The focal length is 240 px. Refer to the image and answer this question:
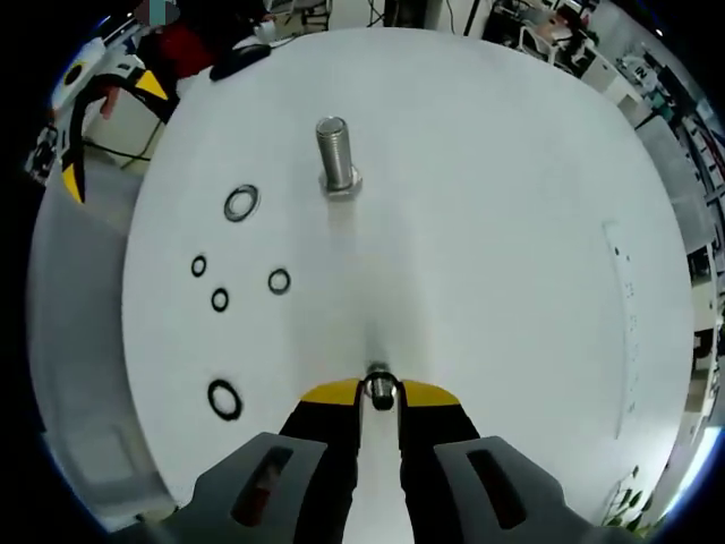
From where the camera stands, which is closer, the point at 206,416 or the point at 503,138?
the point at 206,416

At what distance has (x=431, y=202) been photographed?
179 millimetres

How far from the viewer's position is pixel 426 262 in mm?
169

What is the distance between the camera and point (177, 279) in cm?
16.3

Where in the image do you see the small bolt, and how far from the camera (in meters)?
(381, 388), 0.114 meters

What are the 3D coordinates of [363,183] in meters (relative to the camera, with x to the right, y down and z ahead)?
(-0.006, -0.074, 0.178)

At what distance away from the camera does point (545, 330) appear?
0.159 m

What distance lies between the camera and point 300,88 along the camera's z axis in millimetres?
212

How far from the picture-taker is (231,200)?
17.9 centimetres

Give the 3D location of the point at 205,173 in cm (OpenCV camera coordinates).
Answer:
(-16.8, -10.5, 18.6)

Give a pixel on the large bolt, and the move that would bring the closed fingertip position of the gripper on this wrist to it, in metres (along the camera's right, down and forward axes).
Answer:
[334, 158], offset (-0.027, -0.136, 0.011)

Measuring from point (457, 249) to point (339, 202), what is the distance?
9.6 cm

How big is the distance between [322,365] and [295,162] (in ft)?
0.547

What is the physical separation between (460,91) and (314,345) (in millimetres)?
318

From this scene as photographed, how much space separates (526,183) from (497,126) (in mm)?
79

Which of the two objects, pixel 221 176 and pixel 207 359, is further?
pixel 221 176

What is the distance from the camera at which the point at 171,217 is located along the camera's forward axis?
17.6 cm

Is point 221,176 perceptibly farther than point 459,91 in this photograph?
No

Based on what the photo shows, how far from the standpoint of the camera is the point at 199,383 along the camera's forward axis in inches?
5.75
